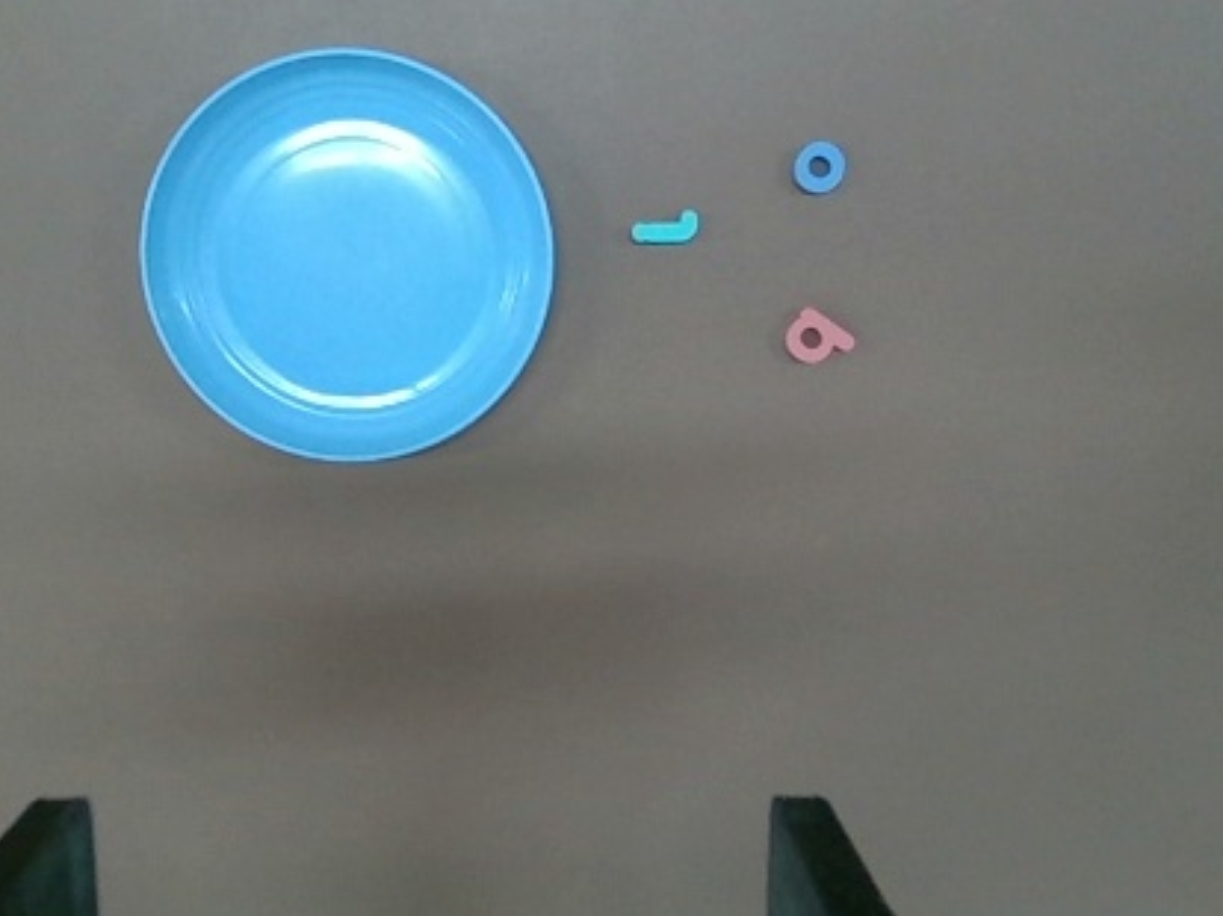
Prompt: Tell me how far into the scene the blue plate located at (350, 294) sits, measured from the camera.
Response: 57.0 centimeters

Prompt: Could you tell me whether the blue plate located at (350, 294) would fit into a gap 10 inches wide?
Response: yes

